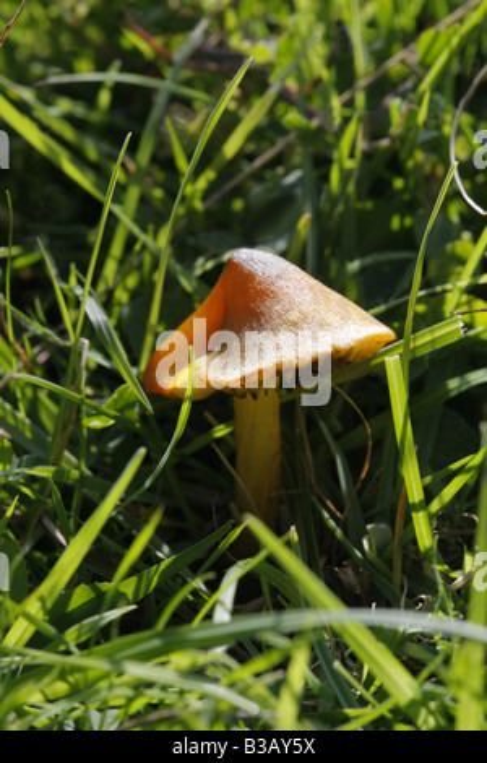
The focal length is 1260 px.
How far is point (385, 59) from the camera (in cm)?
29.3
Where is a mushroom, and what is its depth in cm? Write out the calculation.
Location: (263, 356)
Edge pixels: (237, 505), (293, 265)
Span in the image = sqrt((293 - 237)^2 + (505 - 265)^2) = 246 px
True span ≈ 4.2 cm
Distance = focal length * true span / span in the image = 1260 * 4.2 / 246 = 21.5 cm
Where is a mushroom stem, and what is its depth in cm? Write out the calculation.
Location: (258, 455)
Edge pixels: (257, 392), (268, 526)
Span in the image = sqrt((268 - 257)^2 + (526 - 392)^2) = 134 px
True span ≈ 2.5 cm
Distance = focal length * true span / span in the image = 1260 * 2.5 / 134 = 23.5 cm
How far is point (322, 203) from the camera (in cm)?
26.9
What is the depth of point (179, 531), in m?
0.244
